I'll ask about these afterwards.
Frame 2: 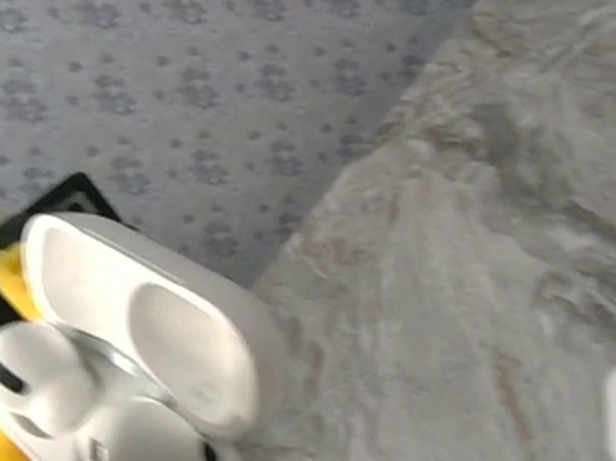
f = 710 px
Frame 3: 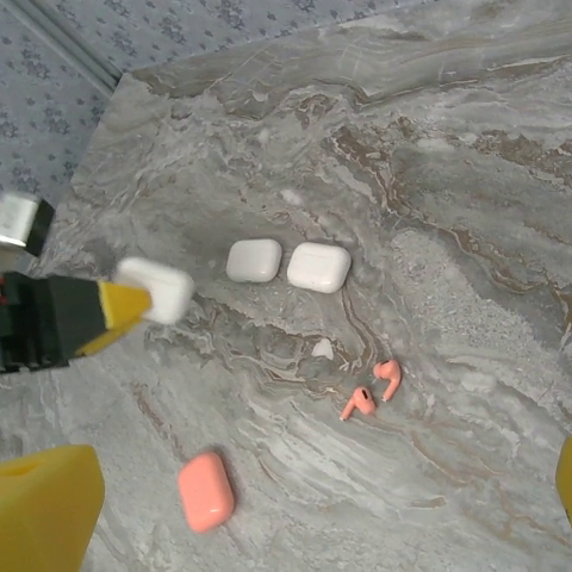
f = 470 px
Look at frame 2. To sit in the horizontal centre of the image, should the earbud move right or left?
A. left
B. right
B

